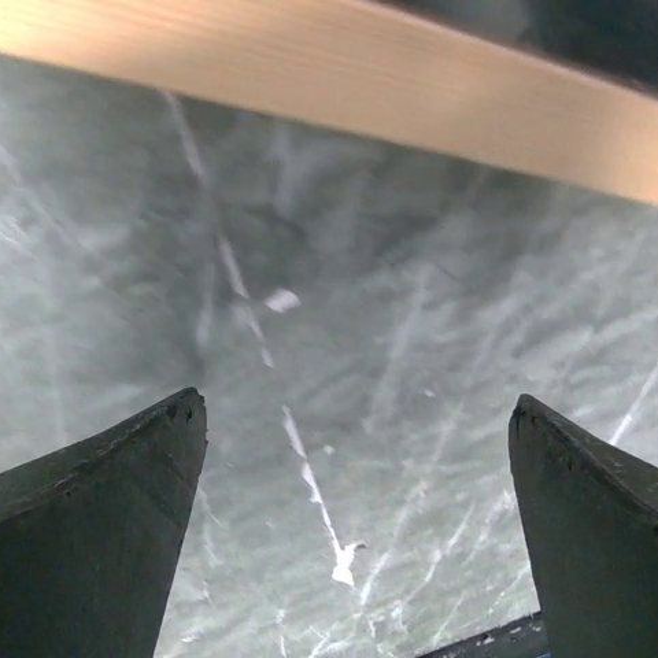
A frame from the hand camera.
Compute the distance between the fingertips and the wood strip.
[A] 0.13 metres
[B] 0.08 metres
B
